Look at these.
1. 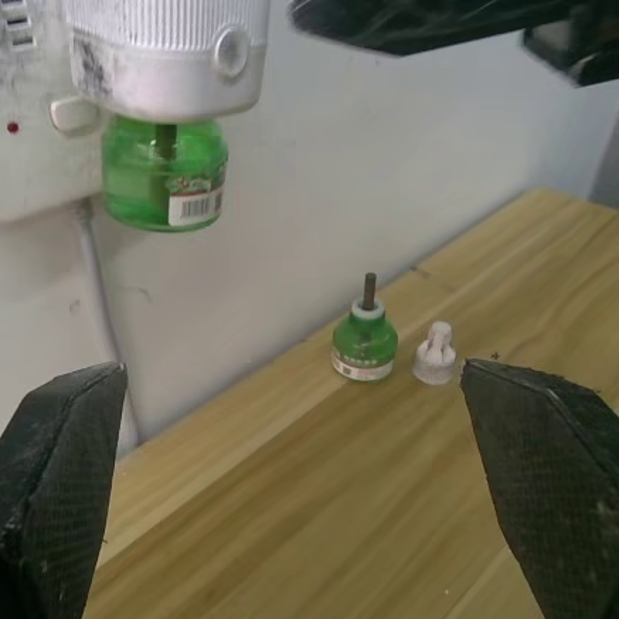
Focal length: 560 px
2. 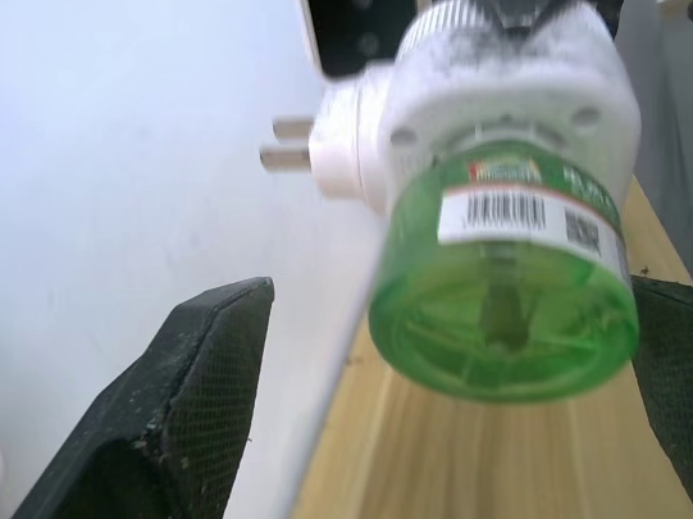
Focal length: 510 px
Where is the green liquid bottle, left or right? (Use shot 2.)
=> Right
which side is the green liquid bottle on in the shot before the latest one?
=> Left
